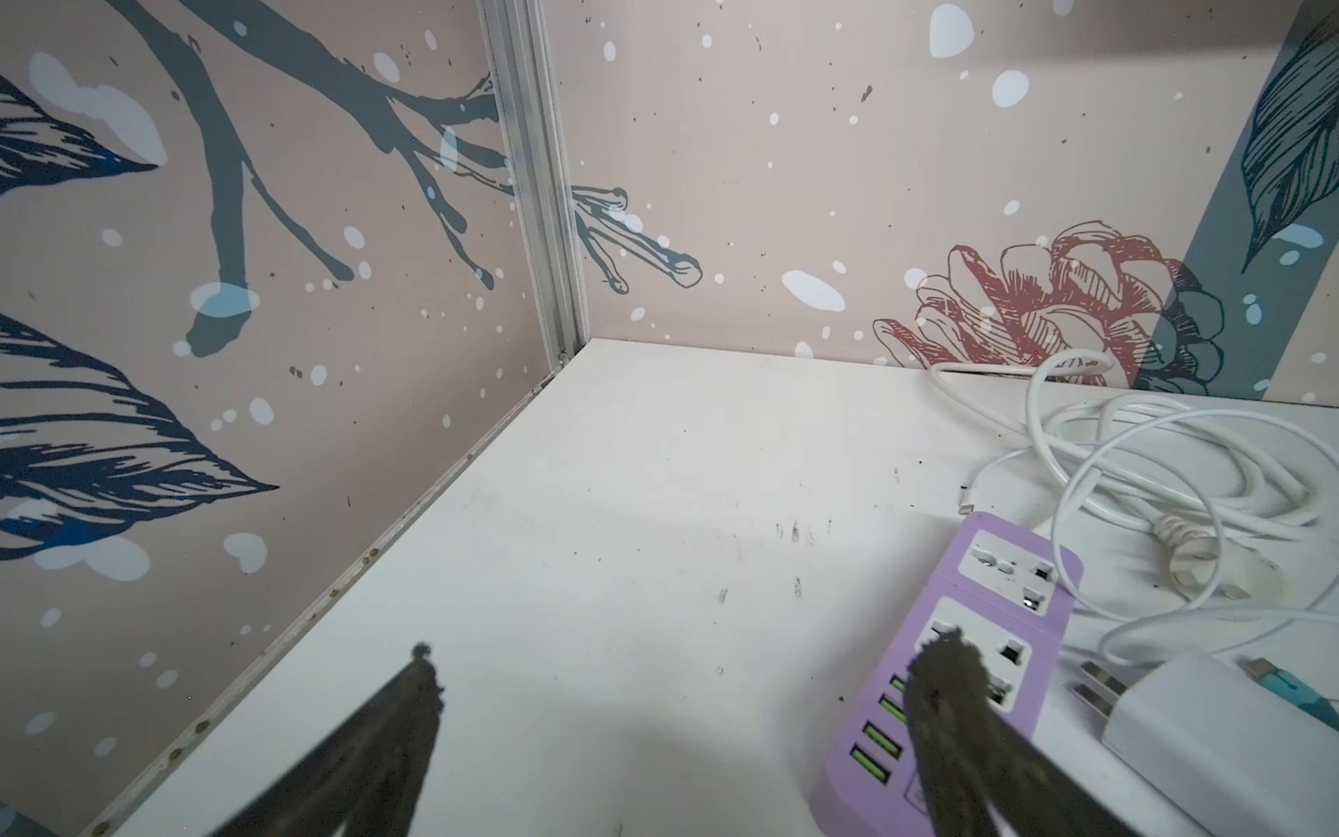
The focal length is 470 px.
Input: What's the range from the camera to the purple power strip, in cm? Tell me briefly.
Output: Roughly 21.5 centimeters from the viewpoint.
